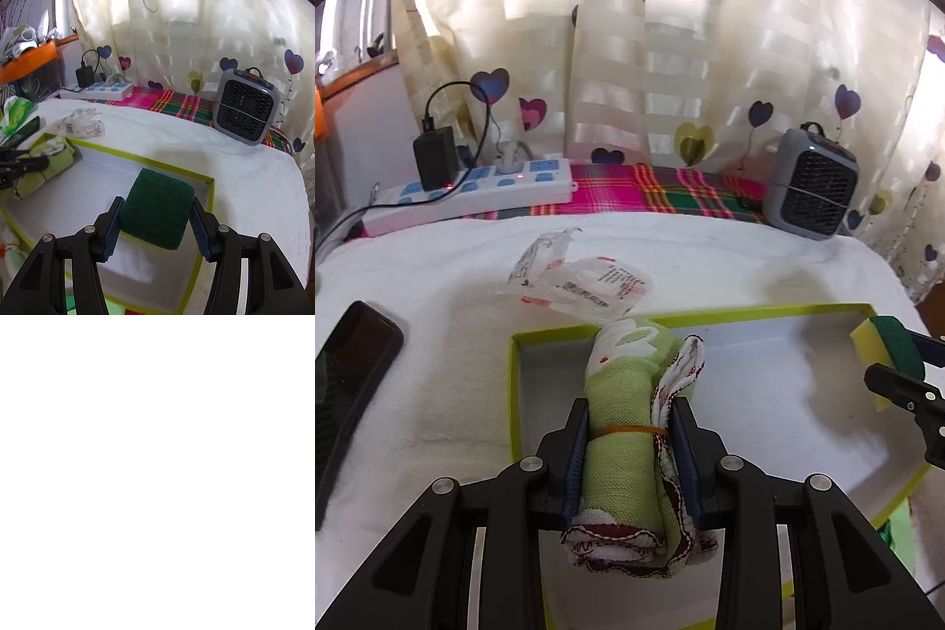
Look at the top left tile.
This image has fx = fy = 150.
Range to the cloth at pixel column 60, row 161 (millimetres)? About 173 millimetres
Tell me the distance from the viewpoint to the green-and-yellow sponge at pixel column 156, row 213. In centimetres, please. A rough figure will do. About 10 centimetres
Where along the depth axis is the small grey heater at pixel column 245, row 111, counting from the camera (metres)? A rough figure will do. About 0.22 metres
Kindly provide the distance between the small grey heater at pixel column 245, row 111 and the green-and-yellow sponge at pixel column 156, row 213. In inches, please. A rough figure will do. About 9 inches
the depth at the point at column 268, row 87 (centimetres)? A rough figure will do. About 18 centimetres
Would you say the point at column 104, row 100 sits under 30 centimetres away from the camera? No
